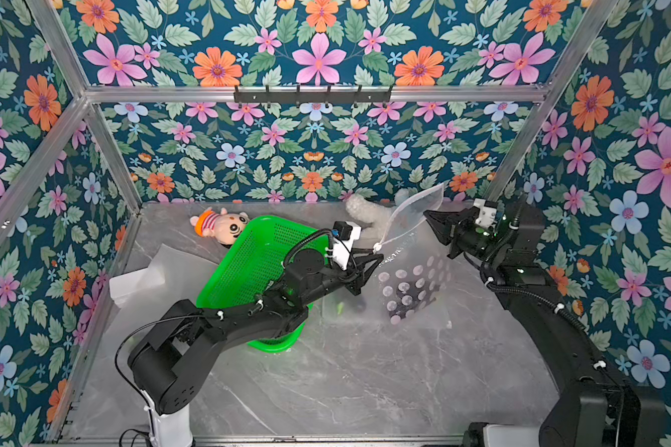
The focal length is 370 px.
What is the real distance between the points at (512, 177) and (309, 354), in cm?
82.6
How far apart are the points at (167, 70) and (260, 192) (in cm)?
45.6
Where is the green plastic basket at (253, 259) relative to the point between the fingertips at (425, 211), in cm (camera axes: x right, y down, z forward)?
-39.9, 11.8, 26.7
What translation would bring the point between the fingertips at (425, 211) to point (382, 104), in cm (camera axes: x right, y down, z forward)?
-5.5, -28.6, 14.9
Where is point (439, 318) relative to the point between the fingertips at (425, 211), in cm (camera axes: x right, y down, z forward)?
10.3, 26.9, 18.0
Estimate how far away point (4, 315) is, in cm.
72.8
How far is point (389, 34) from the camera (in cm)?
84.8
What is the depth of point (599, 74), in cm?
82.3
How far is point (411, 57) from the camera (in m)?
0.893
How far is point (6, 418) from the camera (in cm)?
72.6
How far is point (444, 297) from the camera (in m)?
0.972
